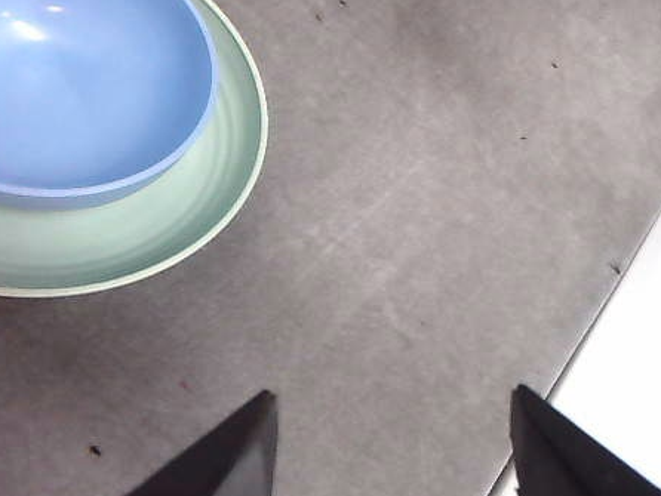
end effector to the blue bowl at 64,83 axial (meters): 0.214
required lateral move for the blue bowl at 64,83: left
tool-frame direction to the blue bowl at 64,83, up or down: up
